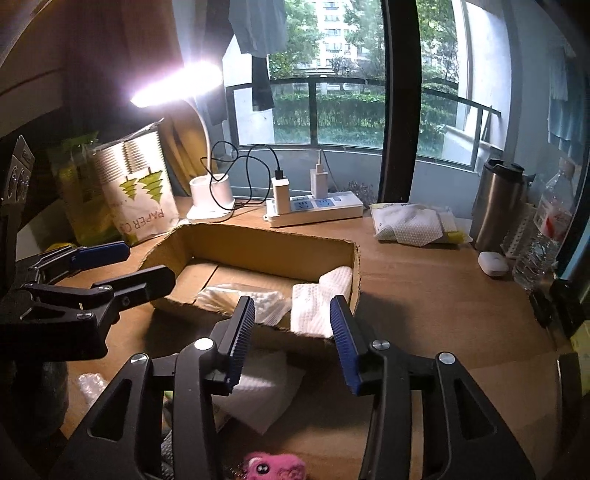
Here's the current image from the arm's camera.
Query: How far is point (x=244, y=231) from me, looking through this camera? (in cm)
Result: 29.9
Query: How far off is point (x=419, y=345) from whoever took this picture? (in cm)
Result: 20.9
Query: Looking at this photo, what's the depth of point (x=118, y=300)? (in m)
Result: 0.087
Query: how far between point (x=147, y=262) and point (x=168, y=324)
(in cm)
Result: 8.5
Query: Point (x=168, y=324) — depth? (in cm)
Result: 25.1
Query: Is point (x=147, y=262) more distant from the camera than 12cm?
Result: Yep
